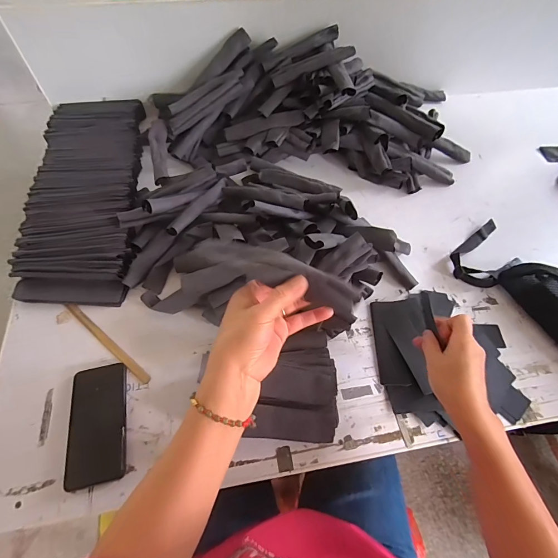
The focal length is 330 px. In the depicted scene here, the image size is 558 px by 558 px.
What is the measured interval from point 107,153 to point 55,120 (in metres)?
0.178

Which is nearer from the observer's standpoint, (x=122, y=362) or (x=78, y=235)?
(x=122, y=362)

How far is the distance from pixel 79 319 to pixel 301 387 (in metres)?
0.411

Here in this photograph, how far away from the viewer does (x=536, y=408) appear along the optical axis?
1.751ft

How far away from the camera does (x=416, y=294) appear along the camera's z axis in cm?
62.5

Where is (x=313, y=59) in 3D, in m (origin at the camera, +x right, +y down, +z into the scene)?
(0.076, -0.485, 0.717)

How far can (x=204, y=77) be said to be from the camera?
75.5 centimetres

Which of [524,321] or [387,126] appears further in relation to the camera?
[387,126]

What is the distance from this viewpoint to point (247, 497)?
20.70 inches

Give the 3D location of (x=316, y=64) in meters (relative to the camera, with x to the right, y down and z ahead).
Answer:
(0.081, -0.471, 0.713)

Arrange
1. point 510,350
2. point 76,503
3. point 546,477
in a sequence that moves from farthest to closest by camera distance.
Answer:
point 546,477
point 510,350
point 76,503

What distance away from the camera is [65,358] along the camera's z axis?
1.784 feet

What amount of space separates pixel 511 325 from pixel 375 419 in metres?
0.325

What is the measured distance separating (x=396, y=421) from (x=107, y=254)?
572 mm

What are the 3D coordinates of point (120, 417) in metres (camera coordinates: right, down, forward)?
(-0.240, 0.209, 0.492)

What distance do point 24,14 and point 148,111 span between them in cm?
104.0

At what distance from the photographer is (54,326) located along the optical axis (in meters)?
0.570

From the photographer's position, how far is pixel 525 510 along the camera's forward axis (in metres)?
0.332

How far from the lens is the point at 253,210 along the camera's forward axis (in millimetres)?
557

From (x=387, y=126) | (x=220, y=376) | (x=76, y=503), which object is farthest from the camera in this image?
(x=387, y=126)

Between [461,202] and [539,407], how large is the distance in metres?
0.449

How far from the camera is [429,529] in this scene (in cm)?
108.3

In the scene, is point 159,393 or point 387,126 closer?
point 159,393
